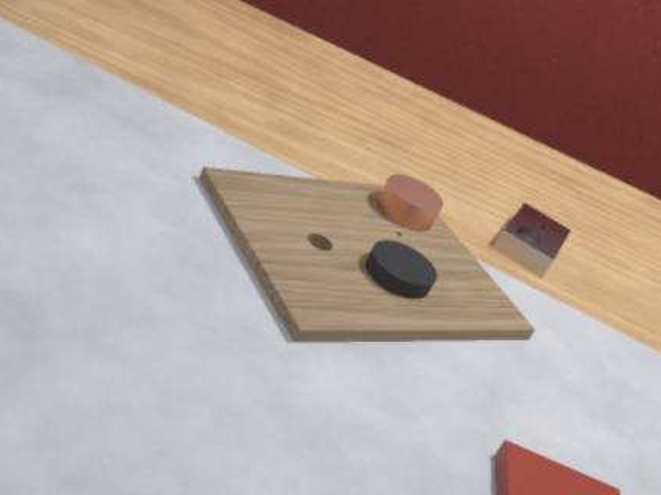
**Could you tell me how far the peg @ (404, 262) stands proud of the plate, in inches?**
0.4

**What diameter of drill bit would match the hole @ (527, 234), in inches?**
0.8

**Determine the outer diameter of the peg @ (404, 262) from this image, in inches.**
1.6

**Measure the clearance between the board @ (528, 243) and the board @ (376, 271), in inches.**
1.7

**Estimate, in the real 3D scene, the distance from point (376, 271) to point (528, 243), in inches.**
6.4

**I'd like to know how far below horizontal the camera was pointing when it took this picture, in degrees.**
29

